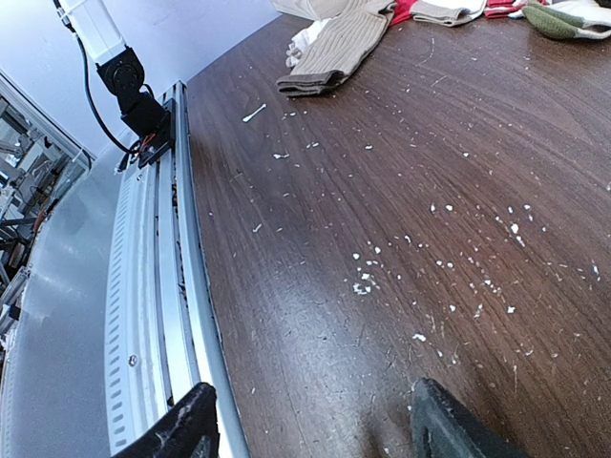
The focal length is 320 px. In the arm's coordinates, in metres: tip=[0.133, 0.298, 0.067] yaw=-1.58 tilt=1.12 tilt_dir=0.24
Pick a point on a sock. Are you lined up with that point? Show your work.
Sock: at (350, 35)
Where the gripper would land if it went straight down: (373, 411)
Offset right in the image ~ 0.034 m (measured parallel to the ground, though from here the point appears left of the landing spot)
Offset up in the image ~ 0.358 m
Image right, in the arm's axes = (cos(yaw), sin(yaw)) = (cos(-1.58), sin(-1.58)) = (-0.009, -1.000)
Image up, in the arm's axes = (-sin(yaw), cos(yaw)) = (1.000, -0.009)
Move = offset right * image right + offset up * image up = 0.034 * (-0.009, -1.000) + 0.358 * (1.000, -0.009) = (0.358, -0.037) m
Goal = tip + move = (0.133, 0.298) + (0.358, -0.037) = (0.491, 0.261) m
Distance to move = sqrt(0.358**2 + (-0.037)**2) = 0.360 m
Lined up (within 0.02 m)? 0.360 >= 0.02, so no
